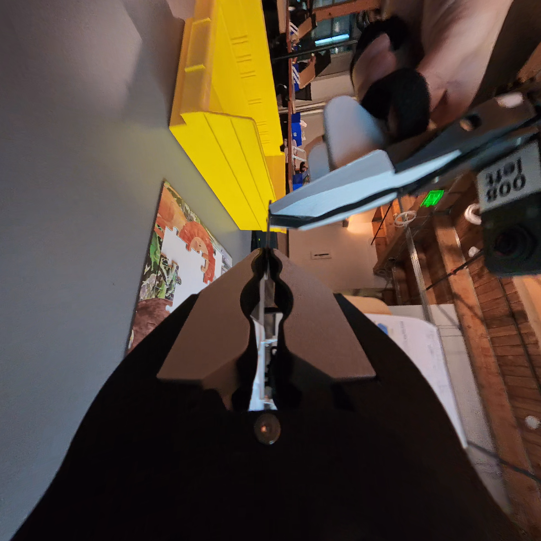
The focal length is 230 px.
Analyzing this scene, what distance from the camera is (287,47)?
9.621 feet

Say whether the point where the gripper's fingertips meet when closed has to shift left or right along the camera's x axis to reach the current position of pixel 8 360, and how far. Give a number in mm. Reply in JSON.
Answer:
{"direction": "left", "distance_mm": 129}

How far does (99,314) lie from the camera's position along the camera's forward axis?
0.16 m

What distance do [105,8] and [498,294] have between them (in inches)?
179.23

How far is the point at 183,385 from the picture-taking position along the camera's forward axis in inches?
2.48

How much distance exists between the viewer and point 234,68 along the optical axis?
369mm

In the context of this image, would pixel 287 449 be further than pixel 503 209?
No

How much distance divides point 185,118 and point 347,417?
0.29 metres

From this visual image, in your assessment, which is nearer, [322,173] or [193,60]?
[322,173]

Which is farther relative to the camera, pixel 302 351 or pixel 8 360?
pixel 8 360

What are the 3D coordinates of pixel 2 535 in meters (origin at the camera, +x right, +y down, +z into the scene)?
(-0.127, 0.125, 0.107)

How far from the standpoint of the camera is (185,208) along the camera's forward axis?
0.931 ft

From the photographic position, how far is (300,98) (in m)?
4.19

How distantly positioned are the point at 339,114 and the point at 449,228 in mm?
5196

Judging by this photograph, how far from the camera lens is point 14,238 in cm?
11.8

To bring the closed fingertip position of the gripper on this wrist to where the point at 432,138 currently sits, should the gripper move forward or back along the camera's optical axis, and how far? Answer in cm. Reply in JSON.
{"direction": "back", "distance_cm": 4.3}

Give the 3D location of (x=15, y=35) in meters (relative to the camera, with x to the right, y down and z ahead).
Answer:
(-0.138, -0.127, 0.123)

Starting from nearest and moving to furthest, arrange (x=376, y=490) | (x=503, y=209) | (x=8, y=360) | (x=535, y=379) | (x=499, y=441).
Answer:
(x=376, y=490) < (x=8, y=360) < (x=503, y=209) < (x=535, y=379) < (x=499, y=441)

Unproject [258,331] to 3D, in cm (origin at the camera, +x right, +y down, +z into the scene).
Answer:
(-3.1, 16.5, 61.0)

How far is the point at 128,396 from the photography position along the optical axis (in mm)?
60

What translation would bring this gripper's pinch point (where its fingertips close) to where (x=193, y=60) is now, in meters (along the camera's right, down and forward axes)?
(-0.082, -0.214, 0.093)

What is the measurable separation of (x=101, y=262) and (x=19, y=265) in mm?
47

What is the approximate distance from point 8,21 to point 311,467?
0.24 m

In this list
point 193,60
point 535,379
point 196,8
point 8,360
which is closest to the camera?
point 8,360

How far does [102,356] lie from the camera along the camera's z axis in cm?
16.3

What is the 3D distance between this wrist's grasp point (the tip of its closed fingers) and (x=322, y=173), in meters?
0.07

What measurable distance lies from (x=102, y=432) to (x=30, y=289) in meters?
0.12
